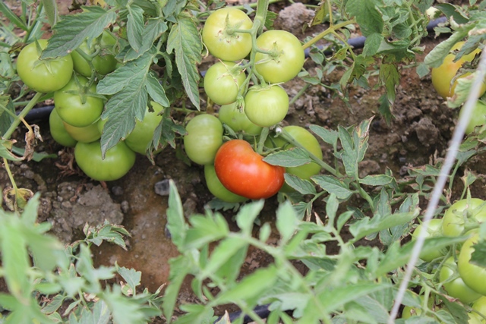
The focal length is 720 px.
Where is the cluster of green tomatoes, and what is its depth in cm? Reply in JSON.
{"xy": [246, 108], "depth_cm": 76.9}
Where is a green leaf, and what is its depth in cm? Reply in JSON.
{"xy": [187, 54], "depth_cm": 74.9}
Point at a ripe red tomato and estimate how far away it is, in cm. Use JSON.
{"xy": [247, 171], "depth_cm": 83.2}
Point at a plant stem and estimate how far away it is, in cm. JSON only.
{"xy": [21, 116], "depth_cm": 81.2}
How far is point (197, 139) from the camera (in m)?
0.879
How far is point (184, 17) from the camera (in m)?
0.755
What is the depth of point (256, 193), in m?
0.848
